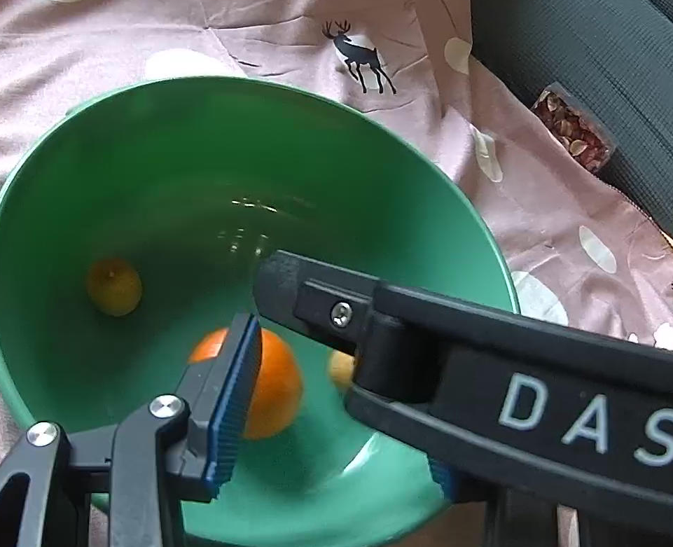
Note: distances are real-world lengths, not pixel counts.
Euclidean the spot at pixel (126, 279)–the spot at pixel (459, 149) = 318mm
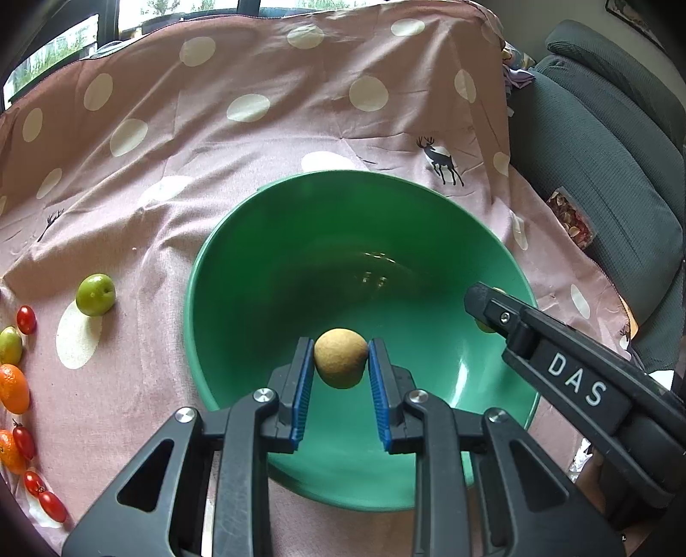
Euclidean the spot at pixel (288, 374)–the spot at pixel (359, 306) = 121mm
